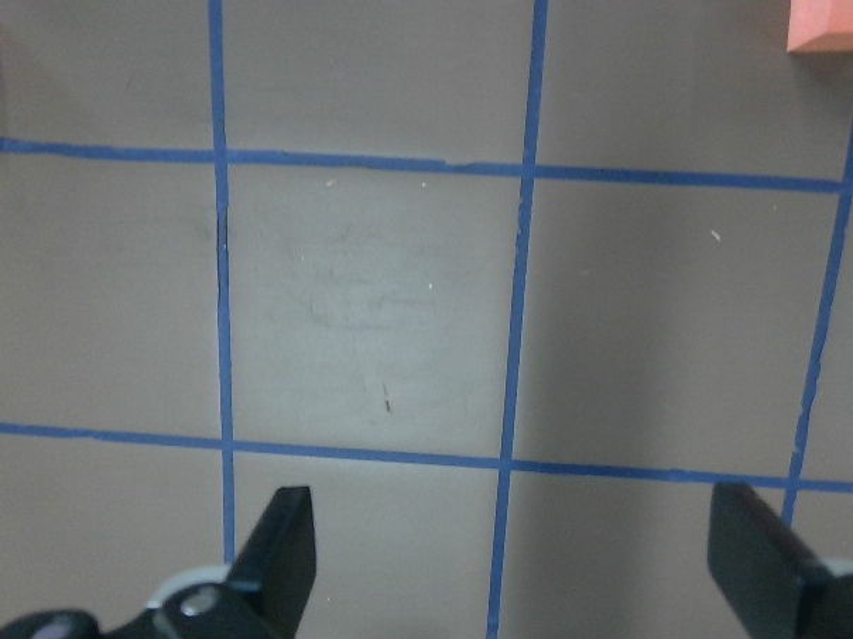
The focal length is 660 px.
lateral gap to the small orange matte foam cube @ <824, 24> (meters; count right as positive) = +0.213
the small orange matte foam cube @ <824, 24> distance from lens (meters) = 0.421
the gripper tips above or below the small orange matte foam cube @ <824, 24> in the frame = below
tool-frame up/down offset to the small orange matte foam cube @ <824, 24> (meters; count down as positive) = -0.180
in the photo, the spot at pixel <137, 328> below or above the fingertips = above
